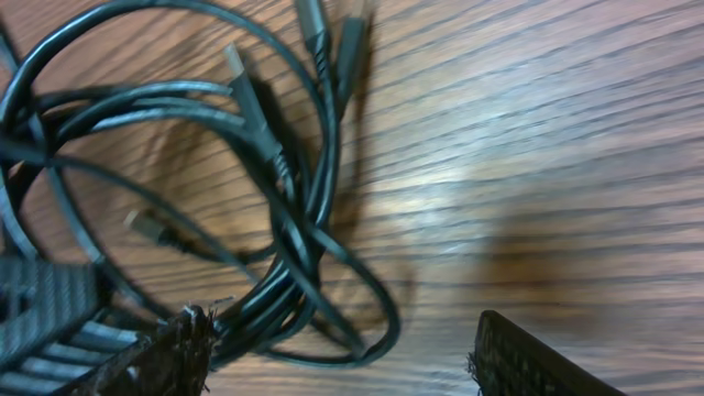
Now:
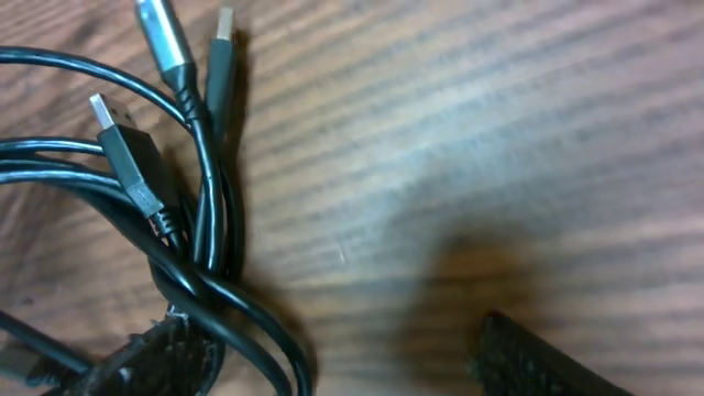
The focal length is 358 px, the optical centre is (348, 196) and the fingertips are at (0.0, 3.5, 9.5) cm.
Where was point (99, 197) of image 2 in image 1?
[230, 135]
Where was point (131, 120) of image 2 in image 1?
[255, 68]
